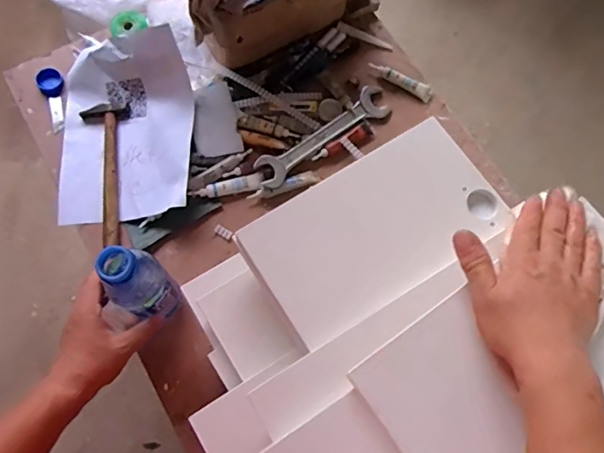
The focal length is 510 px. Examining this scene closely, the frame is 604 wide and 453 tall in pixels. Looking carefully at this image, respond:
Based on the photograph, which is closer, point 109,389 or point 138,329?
point 138,329

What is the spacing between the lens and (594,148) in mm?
1760

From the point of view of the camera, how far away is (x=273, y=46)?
810 mm

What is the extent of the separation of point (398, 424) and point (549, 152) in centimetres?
157.3

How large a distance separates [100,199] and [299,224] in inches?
13.57

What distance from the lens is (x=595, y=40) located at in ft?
6.316

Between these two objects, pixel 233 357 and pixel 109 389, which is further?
pixel 109 389

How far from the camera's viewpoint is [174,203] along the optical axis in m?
0.705

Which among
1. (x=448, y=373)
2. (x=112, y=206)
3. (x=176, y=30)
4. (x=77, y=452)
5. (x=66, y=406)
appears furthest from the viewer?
(x=77, y=452)

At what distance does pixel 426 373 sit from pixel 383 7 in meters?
1.562

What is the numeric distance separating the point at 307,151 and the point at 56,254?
101.9 cm

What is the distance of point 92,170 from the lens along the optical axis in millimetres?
752

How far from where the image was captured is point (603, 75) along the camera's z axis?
1862 millimetres

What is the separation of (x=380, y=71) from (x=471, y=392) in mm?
559

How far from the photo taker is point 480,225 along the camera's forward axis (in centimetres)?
56.0

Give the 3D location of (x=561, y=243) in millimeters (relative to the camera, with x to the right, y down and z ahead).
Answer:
(237, 16, 468)

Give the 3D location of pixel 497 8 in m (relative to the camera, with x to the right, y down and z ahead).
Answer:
(0.726, -0.810, 1.895)

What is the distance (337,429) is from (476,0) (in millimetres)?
1864

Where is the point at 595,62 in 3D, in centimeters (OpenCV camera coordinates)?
(108.3, -60.6, 188.9)

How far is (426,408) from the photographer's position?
0.442 m

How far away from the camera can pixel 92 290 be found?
0.570 m

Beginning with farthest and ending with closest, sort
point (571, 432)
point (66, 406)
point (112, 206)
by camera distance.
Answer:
point (112, 206) > point (66, 406) > point (571, 432)

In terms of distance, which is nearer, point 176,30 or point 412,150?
point 412,150
